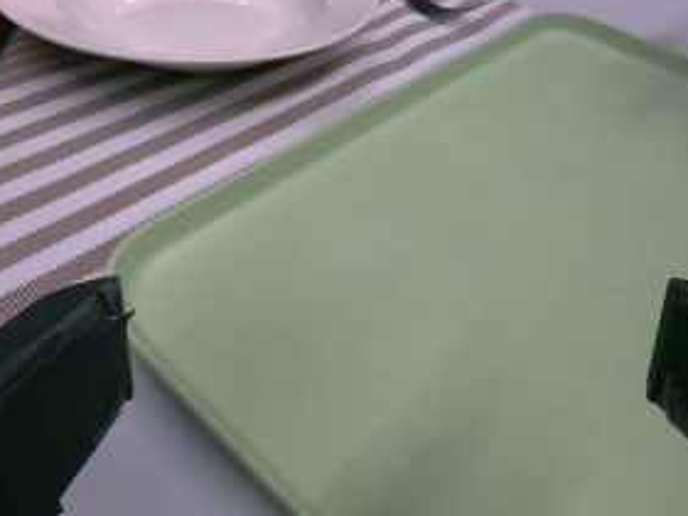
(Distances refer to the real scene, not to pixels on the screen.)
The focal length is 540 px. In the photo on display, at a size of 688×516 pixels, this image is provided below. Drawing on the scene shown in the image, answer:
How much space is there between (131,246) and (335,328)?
0.080 m

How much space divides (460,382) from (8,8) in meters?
0.267

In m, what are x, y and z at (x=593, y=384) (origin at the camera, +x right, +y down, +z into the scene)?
(0.087, 0.044, 0.186)

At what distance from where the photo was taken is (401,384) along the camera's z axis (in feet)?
0.584

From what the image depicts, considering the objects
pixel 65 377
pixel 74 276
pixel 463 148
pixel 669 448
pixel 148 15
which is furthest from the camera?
pixel 148 15

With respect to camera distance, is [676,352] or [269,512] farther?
[269,512]

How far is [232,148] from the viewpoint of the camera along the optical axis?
257 mm

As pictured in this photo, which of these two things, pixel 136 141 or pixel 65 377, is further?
pixel 136 141

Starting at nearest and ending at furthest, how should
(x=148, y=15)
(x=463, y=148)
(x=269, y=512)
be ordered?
(x=269, y=512) < (x=463, y=148) < (x=148, y=15)

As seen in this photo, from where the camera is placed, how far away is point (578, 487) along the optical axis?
0.526 ft

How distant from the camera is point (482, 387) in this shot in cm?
18.1

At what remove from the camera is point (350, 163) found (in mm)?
255

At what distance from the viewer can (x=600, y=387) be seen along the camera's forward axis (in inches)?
7.32

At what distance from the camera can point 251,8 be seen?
349 mm

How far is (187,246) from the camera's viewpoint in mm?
208

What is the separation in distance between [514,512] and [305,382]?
2.89 inches

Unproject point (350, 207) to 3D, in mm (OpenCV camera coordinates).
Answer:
(3, -22, 234)

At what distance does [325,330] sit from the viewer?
0.190 meters

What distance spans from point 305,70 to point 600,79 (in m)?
0.188

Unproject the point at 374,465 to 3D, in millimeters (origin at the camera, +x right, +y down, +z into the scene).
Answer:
(9, 62, 159)

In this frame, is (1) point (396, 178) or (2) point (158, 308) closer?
(2) point (158, 308)

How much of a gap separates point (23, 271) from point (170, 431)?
88 millimetres

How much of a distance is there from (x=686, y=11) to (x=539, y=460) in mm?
440
